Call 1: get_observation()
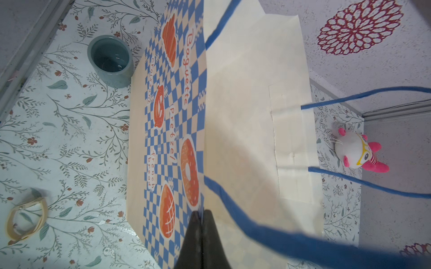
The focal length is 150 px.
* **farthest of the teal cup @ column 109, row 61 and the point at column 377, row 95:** the point at column 377, row 95
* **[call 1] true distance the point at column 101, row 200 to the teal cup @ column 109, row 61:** 29.2 centimetres
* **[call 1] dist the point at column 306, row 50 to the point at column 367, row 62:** 19.8 centimetres
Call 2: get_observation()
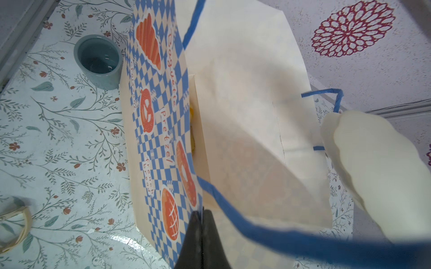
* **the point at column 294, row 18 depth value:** 44.3 centimetres
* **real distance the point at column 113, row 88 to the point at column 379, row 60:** 79.3 centimetres
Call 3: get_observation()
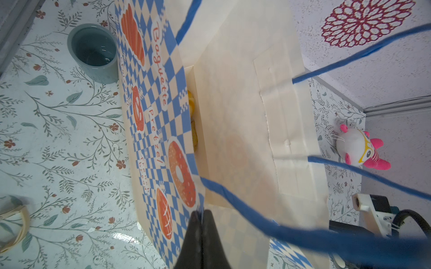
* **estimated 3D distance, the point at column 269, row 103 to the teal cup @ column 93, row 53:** 35.6 centimetres
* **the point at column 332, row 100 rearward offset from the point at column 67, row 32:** 28.7 centimetres
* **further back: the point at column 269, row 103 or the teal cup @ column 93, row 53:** the teal cup @ column 93, row 53
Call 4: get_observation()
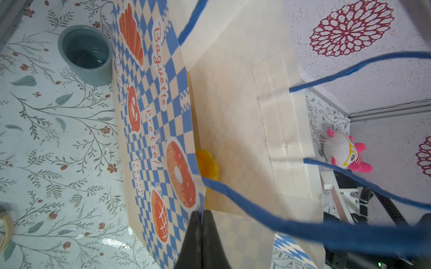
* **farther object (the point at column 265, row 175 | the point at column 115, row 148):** the point at column 115, row 148
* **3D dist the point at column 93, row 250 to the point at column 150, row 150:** 29.2 centimetres
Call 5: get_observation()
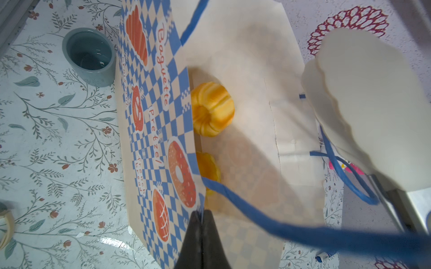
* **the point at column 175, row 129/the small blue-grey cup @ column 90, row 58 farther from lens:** the small blue-grey cup @ column 90, row 58
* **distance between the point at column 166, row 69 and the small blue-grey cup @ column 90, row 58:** 32.1 centimetres
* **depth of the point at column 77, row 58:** 29.6 centimetres
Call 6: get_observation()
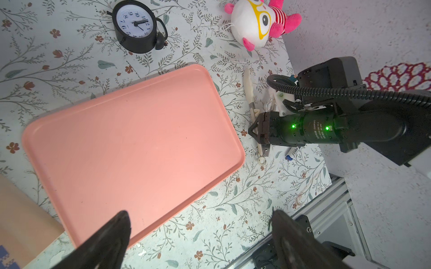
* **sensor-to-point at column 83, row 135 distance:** 28.6 centimetres
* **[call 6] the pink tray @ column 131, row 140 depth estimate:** 31.3 centimetres
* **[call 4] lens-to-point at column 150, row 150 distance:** 15.2 centimetres
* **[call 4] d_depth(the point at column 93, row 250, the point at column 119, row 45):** 10.5 centimetres
